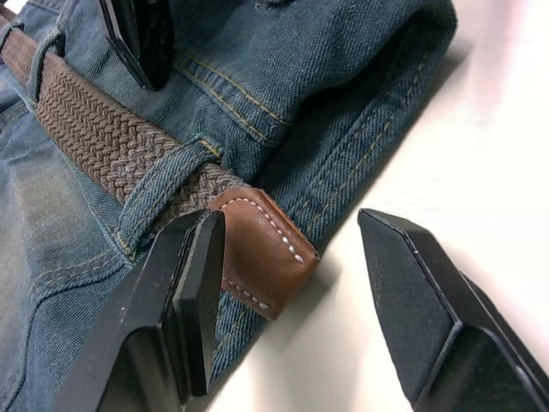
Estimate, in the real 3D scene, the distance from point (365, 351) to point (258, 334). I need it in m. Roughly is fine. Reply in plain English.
Around 0.04 m, point to point.

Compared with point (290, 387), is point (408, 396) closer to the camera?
yep

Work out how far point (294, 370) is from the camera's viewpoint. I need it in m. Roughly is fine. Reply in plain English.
0.11 m.

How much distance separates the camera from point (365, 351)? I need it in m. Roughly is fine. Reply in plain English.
Approximately 0.10 m.

